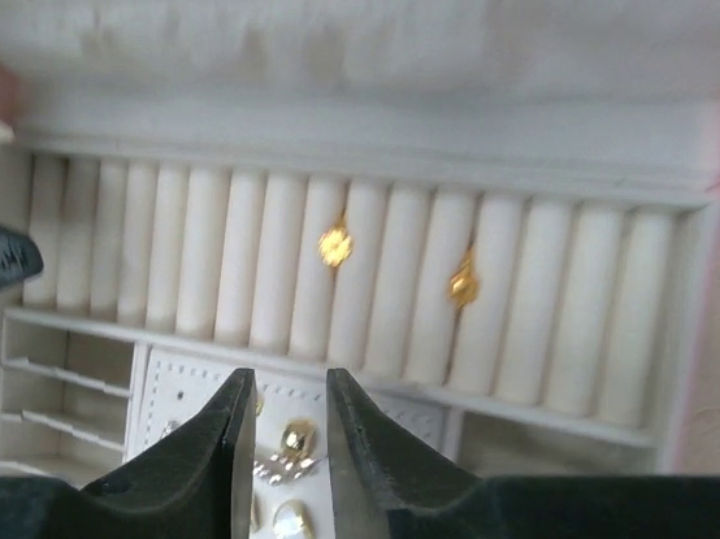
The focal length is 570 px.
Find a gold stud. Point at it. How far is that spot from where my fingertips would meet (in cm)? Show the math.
Where the fingertips would meet: at (290, 378), depth ~ 15.0 cm
Gold stud: at (463, 279), depth ~ 16.6 cm
Ahead = object depth - fingertip depth = 16.6 - 15.0 = 1.6 cm
Right of the fingertips ~ 5.1 cm
Down from the fingertips ~ -2.7 cm
Straight-line distance = sqrt(ahead**2 + right**2 + down**2) = sqrt(1.6**2 + 5.1**2 + (-2.7)**2) = 6.0 cm
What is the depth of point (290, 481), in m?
0.18
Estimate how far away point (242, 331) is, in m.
0.19
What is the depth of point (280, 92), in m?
0.18
